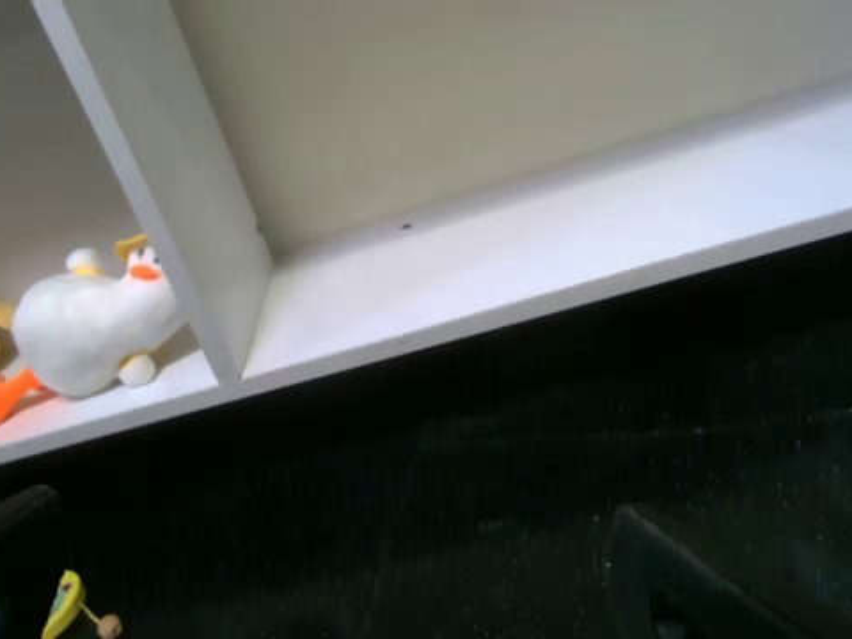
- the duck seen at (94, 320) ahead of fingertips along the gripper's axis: 194 millimeters
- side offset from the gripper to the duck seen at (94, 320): left: 153 millimeters
